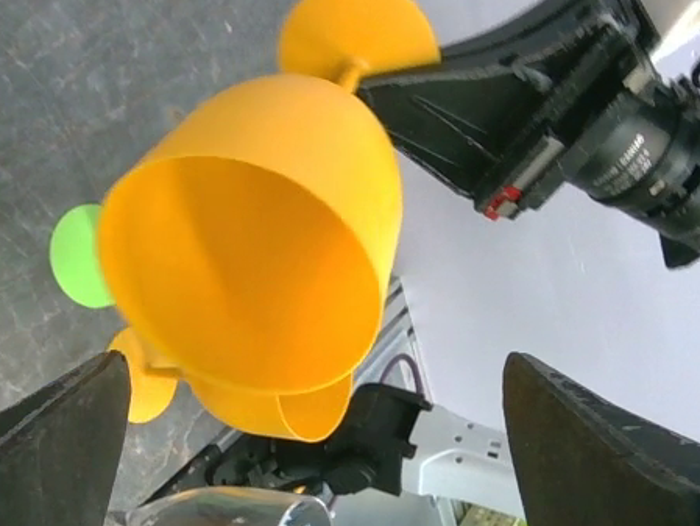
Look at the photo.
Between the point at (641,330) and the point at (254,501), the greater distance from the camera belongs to the point at (641,330).
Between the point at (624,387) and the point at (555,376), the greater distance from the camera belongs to the point at (624,387).
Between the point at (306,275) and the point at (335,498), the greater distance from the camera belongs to the point at (335,498).
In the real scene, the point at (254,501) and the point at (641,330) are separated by 571 millimeters, point to point.
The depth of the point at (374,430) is 553 millimeters.
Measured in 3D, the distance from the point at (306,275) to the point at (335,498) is 546 millimeters.
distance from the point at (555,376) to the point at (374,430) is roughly 444 millimeters
